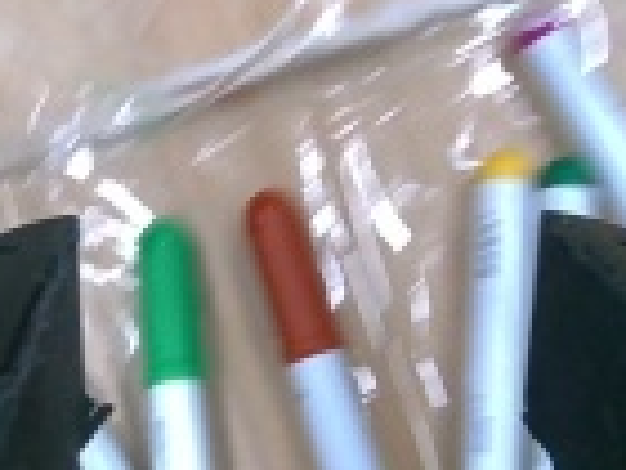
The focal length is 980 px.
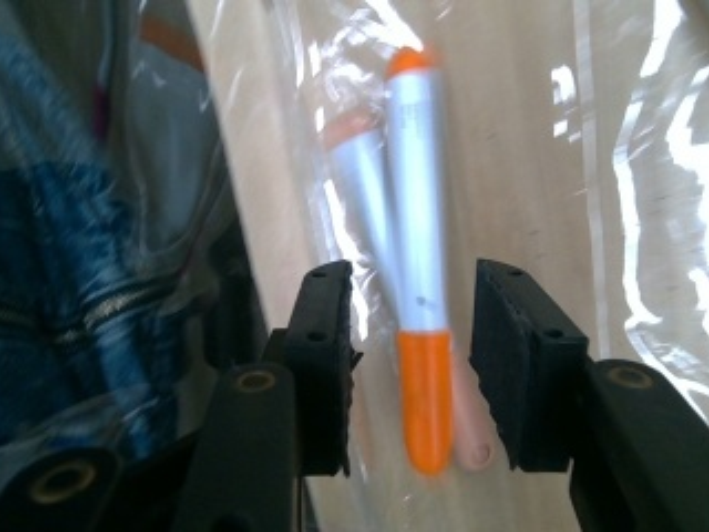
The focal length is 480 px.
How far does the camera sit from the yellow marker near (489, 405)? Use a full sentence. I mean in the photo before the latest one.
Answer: The yellow marker near (489, 405) has a depth from the camera of 25.2 cm.
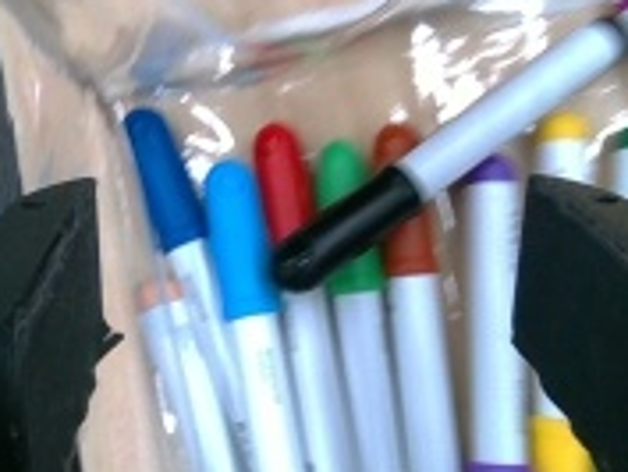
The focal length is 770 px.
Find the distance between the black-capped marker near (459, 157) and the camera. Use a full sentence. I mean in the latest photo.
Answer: The black-capped marker near (459, 157) sits 22.9 cm from the camera.
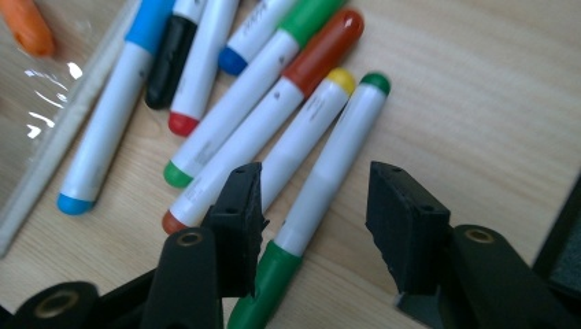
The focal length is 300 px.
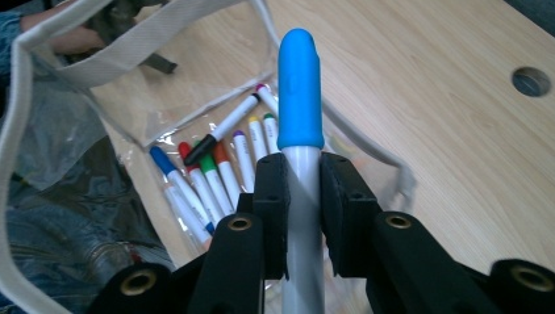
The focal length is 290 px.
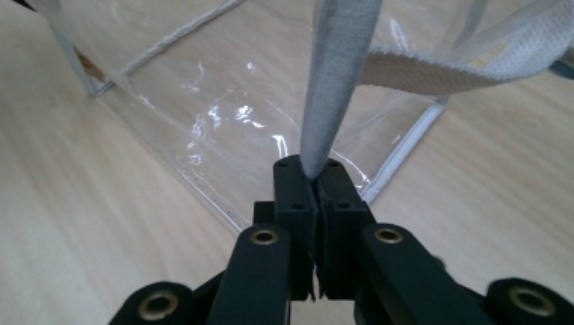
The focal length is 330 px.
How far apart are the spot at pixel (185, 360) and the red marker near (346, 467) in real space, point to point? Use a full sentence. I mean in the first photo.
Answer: The 3D distance between the spot at pixel (185, 360) and the red marker near (346, 467) comes to 4.9 cm.
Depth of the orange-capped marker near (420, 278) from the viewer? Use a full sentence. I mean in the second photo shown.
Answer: Relative to the camera, the orange-capped marker near (420, 278) sits at a depth of 16.3 cm.
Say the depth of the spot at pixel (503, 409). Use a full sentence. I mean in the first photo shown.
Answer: From where the picture was taken, the spot at pixel (503, 409) is about 25.2 cm away.
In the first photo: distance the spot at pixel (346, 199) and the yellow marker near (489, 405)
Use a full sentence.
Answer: The direct distance between the spot at pixel (346, 199) and the yellow marker near (489, 405) works out to 6.8 cm.
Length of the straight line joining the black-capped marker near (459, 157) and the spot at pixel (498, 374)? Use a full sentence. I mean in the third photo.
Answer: The estimated distance from the spot at pixel (498, 374) to the black-capped marker near (459, 157) is 6.3 cm.
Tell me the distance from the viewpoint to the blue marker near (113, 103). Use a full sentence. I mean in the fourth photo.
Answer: The blue marker near (113, 103) appears at a camera distance of 14.6 cm.
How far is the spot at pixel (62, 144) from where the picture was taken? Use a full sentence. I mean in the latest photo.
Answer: The depth of the spot at pixel (62, 144) is 26.0 cm.
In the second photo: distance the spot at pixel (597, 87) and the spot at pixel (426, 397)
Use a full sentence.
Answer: The spot at pixel (426, 397) lies at a distance from the spot at pixel (597, 87) of about 12.0 cm.
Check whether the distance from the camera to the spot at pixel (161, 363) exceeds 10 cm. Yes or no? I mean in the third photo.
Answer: yes
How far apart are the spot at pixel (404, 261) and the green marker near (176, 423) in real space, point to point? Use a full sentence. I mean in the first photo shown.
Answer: The distance separating the spot at pixel (404, 261) and the green marker near (176, 423) is roughly 7.7 cm.
